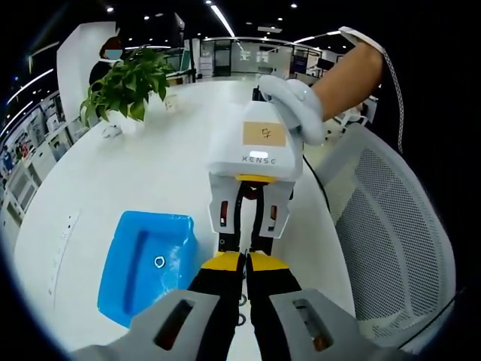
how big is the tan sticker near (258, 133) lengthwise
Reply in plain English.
It comes to about 0.025 meters.
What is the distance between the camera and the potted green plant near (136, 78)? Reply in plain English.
It's 0.321 meters away.
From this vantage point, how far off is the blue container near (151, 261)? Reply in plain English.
Roughly 0.188 meters.
